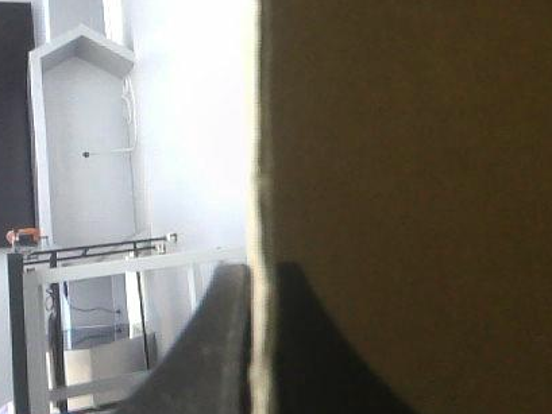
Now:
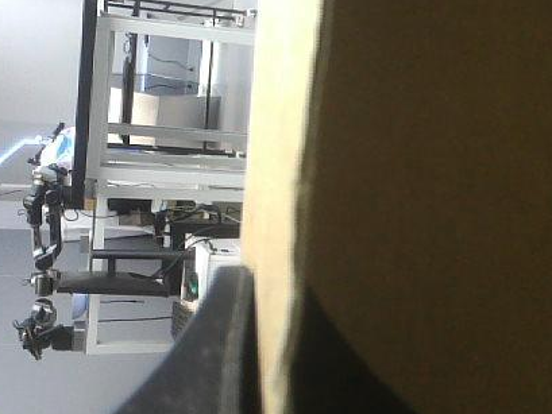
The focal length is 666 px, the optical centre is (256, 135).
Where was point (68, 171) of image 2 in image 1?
out of view
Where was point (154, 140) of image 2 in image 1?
[92, 399]
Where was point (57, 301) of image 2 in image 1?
out of view
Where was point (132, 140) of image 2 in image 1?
[70, 405]
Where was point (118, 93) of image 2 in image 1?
[47, 356]
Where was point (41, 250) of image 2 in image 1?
out of view
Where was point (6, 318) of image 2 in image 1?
out of view
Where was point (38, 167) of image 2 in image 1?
out of view
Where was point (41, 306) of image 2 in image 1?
out of view
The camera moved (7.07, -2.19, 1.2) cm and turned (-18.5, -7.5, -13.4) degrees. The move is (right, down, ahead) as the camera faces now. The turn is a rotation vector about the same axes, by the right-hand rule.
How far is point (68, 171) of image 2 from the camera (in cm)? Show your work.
Match in image 1: out of view, so can't triangulate
Estimated depth ~ 258.9 cm
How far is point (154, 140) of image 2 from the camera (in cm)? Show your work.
Match in image 1: (92, 399)
Lens distortion: small
Without the rotation = (92, 399) rotated by (18.5, 7.5, 13.4) degrees = (162, 139)
Disparity in x = 162 - 154 = 8 px, too small to triangulate
Estimated depth ~ 365.9 cm
